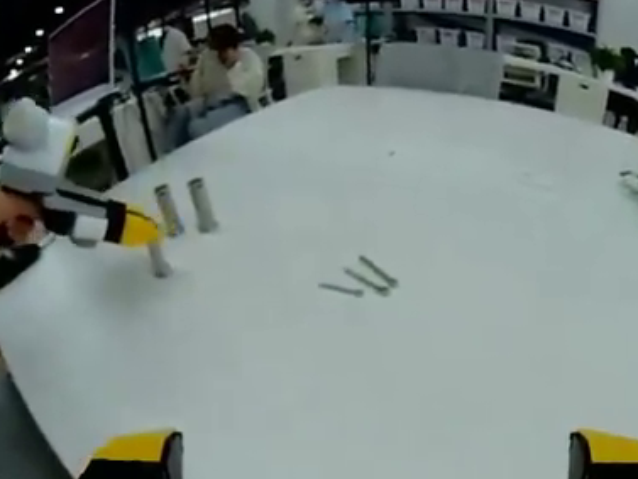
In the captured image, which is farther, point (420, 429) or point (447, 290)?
point (447, 290)

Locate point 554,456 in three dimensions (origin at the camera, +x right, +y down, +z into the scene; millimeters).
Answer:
(143, 132, 156)

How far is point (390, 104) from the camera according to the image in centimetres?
89.4

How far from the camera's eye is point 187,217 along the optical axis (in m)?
0.47

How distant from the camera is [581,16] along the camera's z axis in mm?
3083

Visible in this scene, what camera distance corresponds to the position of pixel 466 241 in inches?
13.95

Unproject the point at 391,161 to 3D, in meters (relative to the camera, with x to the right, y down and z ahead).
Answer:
(0.112, -0.124, 0.548)

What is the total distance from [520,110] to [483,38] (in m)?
4.41

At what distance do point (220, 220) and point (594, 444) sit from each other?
0.44 m

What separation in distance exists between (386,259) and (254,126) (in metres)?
0.61

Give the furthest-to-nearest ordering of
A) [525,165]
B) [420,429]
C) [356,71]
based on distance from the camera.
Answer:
[356,71], [525,165], [420,429]

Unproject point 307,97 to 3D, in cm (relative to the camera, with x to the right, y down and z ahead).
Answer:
(-4.5, -44.2, 105.6)

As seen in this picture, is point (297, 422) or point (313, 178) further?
point (313, 178)

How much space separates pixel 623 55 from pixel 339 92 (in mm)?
3049

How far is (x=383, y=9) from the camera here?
4.61m

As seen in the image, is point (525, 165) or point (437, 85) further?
point (437, 85)

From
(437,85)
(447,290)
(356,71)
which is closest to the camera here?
(447,290)

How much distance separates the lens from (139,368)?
10.26 inches

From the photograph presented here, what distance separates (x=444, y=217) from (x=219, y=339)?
0.911ft

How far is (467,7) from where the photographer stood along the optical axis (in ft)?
13.00

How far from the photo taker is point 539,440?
168mm

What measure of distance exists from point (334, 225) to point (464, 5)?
524.4 cm

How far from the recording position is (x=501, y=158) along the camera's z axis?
542 mm
